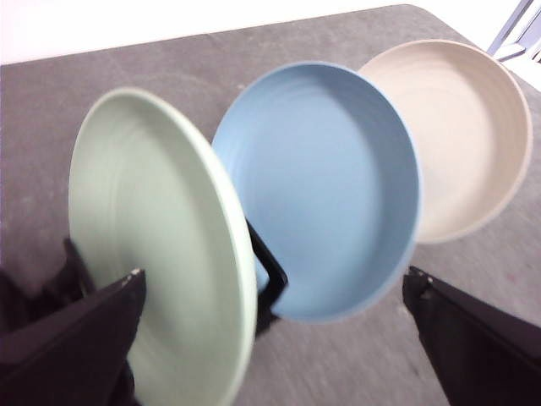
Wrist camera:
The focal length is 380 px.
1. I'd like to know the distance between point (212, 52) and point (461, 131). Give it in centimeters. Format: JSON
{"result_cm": 37.7}
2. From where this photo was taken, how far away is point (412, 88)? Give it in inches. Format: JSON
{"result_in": 16.2}
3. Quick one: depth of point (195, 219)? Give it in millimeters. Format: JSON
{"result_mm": 226}
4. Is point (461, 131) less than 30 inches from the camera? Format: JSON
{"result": true}
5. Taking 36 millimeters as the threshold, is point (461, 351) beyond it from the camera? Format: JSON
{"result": true}
